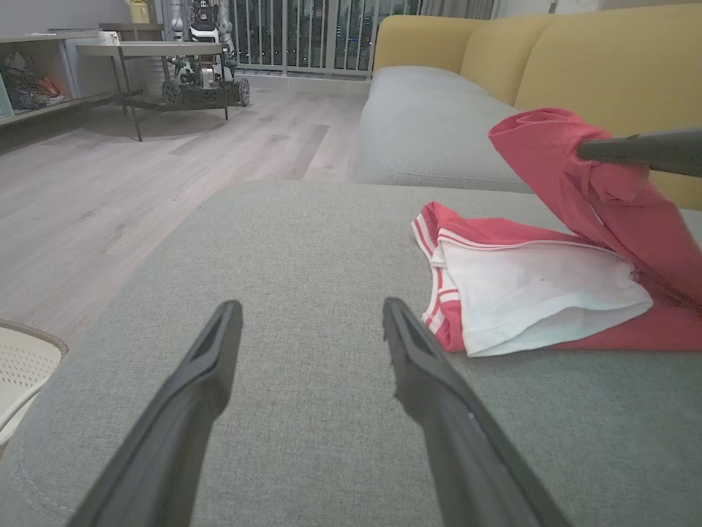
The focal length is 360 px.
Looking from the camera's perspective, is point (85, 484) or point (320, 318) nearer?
point (85, 484)

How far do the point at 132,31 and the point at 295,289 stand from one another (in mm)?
3087

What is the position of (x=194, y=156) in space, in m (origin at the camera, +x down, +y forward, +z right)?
(-0.542, 1.743, -0.789)

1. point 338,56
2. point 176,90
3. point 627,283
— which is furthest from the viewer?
point 338,56

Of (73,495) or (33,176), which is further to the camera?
(33,176)

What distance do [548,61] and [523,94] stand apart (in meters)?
0.18

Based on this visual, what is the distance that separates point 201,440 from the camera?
0.07m

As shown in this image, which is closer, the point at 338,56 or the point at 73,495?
the point at 73,495

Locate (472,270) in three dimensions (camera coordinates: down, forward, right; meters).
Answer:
(0.006, 0.296, 0.095)

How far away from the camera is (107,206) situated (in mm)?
1195

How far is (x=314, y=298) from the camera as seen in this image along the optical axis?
0.29 meters

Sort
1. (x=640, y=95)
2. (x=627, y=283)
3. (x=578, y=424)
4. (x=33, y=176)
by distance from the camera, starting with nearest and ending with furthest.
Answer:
(x=578, y=424)
(x=627, y=283)
(x=640, y=95)
(x=33, y=176)

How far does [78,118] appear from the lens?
2268 millimetres

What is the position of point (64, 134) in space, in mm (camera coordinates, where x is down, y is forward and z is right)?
(-768, 1920, -1678)

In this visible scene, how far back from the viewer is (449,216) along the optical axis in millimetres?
344

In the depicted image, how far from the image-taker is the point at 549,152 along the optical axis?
24.1 cm

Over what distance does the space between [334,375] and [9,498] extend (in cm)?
19.6

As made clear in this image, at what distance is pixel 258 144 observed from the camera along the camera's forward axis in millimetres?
1987

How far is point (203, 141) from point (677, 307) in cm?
214.2

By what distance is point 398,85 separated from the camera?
5.365ft

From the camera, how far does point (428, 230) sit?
35.7 centimetres

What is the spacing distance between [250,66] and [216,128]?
2.13 meters

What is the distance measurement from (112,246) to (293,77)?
11.271 feet
